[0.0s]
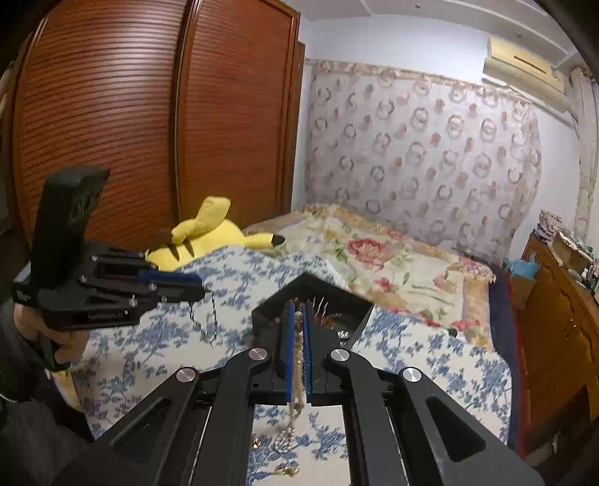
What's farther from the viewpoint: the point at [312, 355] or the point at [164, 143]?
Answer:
the point at [164, 143]
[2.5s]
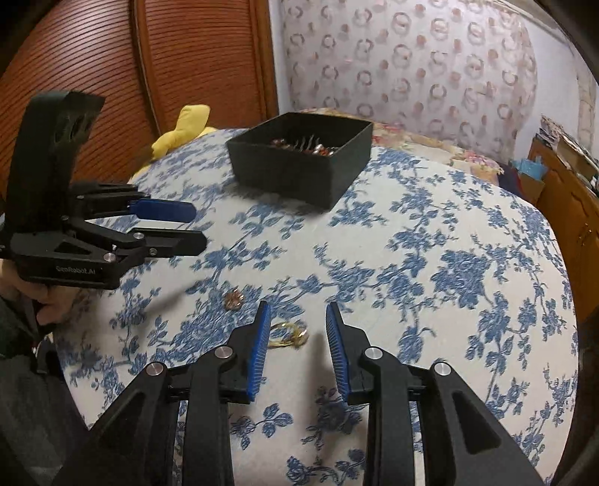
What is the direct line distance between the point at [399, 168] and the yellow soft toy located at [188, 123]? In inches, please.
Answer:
25.3 in
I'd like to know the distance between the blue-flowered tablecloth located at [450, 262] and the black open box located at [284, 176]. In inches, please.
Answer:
6.7 in
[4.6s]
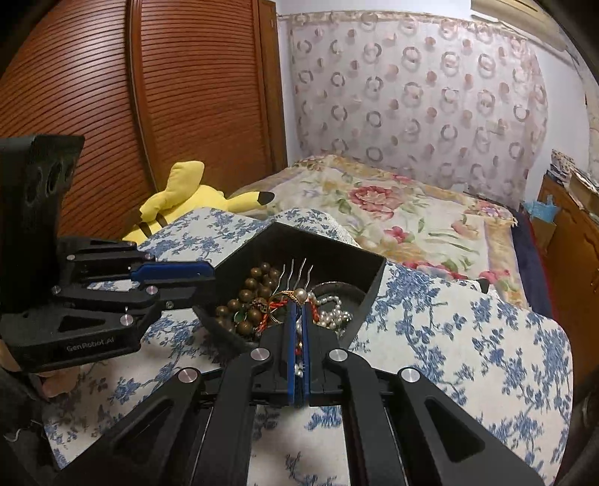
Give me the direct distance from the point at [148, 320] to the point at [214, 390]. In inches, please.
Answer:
2.3 in
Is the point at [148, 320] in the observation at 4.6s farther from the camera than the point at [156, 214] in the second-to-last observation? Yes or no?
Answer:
no
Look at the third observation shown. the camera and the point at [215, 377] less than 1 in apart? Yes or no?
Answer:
no
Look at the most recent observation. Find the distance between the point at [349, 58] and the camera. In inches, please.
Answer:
54.8 in
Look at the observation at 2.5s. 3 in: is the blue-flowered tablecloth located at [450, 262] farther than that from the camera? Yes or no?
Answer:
yes
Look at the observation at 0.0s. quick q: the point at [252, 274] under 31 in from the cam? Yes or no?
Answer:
yes
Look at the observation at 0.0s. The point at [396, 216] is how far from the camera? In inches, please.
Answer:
78.7 in
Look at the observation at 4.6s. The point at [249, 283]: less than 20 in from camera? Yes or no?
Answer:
yes
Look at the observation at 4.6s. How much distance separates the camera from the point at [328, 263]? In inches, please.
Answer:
9.1 in
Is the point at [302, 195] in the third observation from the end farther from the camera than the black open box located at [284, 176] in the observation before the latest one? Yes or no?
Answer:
yes
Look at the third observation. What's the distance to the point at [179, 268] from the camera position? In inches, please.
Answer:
5.5 in
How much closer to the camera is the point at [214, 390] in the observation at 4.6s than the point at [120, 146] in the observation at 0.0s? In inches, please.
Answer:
20.5 in
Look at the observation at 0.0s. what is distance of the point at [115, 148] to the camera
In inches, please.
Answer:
22.7 in
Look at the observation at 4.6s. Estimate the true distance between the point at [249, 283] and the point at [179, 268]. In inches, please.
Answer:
3.7 in
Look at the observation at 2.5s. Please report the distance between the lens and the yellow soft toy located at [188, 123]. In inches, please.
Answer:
22.9 in
